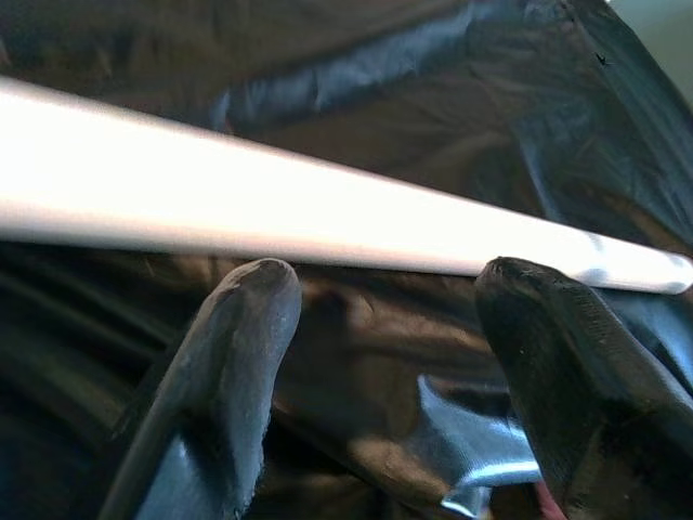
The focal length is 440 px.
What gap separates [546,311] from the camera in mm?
72

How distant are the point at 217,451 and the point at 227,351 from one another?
1.4 cm

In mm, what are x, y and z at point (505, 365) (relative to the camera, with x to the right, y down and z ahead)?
(30, 21, 86)

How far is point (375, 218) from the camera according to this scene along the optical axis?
144 millimetres

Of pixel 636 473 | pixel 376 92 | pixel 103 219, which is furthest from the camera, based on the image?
pixel 376 92

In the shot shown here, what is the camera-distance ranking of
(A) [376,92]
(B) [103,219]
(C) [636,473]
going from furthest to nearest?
(A) [376,92] → (B) [103,219] → (C) [636,473]

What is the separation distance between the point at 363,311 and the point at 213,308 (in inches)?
3.36

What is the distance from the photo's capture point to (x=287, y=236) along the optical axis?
0.134 m

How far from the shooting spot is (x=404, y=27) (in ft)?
1.051

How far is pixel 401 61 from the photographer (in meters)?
0.289

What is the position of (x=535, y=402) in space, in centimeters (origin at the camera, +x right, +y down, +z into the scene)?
(3.1, 2.4, 7.4)

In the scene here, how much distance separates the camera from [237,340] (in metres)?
0.067

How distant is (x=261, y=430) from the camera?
0.076m

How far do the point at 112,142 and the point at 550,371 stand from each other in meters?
0.111

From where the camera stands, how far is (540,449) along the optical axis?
0.239ft

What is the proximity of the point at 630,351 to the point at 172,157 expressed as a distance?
111 millimetres

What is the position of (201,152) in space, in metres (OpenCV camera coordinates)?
(-0.042, -0.030, 0.121)

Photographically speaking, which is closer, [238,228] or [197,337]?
[197,337]

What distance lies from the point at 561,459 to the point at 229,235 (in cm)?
9.8

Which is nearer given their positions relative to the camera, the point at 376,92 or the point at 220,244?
the point at 220,244

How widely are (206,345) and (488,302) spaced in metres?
0.059

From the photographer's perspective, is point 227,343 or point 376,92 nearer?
point 227,343

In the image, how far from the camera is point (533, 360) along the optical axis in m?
0.075
